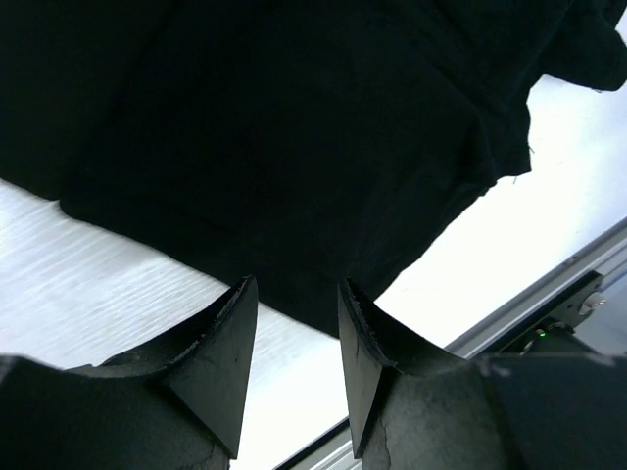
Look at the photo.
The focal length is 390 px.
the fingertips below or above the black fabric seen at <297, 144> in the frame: Below.
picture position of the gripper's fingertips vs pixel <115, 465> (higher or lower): Higher.
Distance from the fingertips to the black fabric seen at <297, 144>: 57 millimeters.
